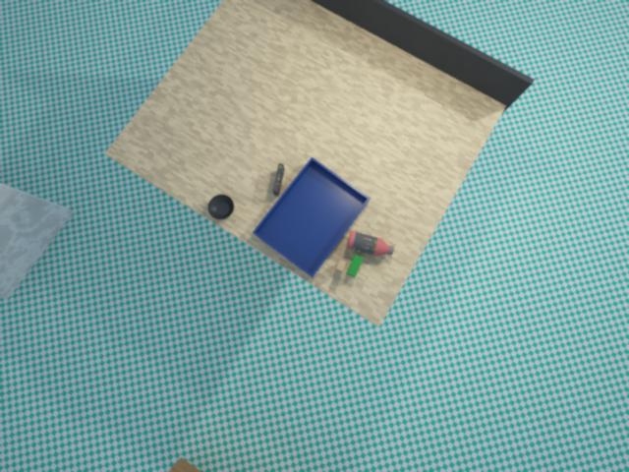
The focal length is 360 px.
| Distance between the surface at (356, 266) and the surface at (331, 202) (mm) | 235 |
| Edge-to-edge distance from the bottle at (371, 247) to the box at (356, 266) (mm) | 13 |
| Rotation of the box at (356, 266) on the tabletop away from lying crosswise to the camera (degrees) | 66 |
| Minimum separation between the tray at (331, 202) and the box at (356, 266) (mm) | 65 |
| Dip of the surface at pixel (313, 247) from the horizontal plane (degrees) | 0 |
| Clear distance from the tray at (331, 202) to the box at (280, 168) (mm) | 14 |
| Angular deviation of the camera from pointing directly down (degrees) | 10 |
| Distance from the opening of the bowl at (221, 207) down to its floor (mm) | 23 |
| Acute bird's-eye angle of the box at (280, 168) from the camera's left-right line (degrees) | 79 |
